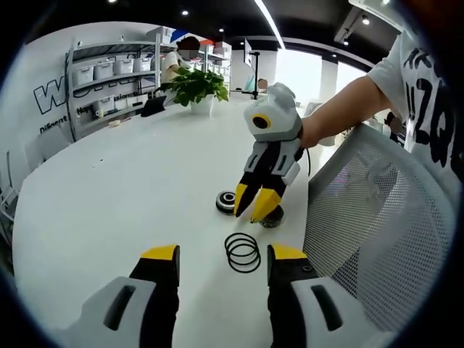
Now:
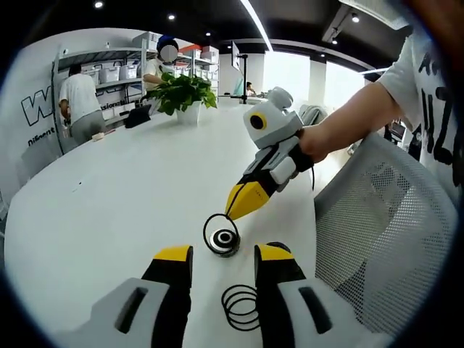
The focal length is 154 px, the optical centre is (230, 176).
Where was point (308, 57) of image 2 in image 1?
[320, 57]
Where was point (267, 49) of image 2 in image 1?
[279, 47]
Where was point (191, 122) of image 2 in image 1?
[203, 113]
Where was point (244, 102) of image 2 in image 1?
[255, 98]
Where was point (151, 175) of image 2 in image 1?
[168, 155]
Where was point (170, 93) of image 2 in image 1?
[185, 86]
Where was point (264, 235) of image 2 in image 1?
hidden
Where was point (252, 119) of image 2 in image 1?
moved
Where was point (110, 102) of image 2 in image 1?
[123, 93]
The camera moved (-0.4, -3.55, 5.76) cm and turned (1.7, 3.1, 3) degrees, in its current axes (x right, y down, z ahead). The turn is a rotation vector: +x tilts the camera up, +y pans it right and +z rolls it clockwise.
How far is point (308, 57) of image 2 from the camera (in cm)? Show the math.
In image 1: (320, 57)
Lens distortion: too large to triangulate
Depth ≈ 324.2 cm
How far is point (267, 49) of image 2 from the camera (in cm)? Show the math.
In image 1: (279, 47)
Lens distortion: too large to triangulate
Depth ≈ 355.7 cm
